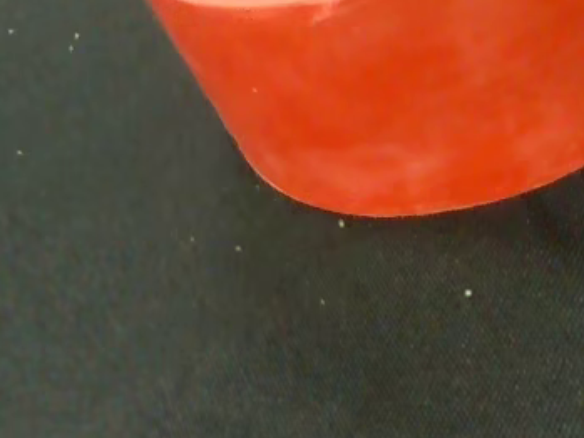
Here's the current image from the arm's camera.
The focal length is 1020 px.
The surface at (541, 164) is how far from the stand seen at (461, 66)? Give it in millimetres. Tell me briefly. Close to 27 mm.
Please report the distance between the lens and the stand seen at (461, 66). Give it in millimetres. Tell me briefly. 147 mm.
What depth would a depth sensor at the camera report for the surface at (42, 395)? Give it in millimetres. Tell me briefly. It's about 182 mm away.
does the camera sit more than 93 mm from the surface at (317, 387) yes
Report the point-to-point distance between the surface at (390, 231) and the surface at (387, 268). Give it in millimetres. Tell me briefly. Close to 8 mm.
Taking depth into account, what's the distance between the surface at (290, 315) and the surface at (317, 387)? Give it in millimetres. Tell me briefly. The distance is about 15 mm.
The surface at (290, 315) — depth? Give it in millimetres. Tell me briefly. It's roughly 173 mm from the lens.
